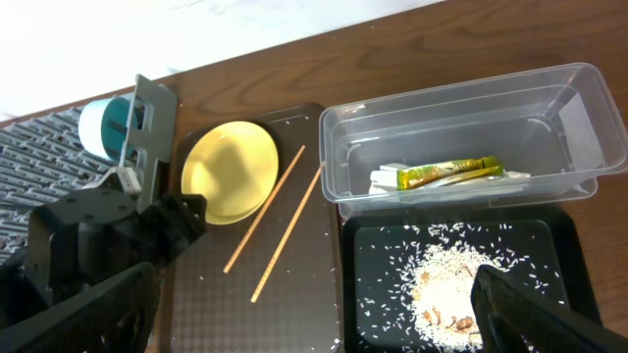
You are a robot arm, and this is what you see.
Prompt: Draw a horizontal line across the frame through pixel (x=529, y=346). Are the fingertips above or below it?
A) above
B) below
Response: A) above

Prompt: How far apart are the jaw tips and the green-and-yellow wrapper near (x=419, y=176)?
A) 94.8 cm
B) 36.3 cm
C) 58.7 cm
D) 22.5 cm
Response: B) 36.3 cm

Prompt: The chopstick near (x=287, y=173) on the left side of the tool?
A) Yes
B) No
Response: A) Yes

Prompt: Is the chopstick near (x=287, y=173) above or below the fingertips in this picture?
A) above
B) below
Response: A) above

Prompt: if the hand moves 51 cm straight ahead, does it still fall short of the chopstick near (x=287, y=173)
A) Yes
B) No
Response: B) No

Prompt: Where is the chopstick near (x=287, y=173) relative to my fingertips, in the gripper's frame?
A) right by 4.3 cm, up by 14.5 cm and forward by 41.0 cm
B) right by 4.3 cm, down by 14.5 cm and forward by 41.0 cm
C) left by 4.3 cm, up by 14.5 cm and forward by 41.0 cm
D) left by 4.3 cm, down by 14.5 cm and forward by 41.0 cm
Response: D) left by 4.3 cm, down by 14.5 cm and forward by 41.0 cm

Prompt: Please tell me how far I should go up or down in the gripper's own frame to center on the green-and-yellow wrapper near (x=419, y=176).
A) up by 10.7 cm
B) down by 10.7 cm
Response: B) down by 10.7 cm

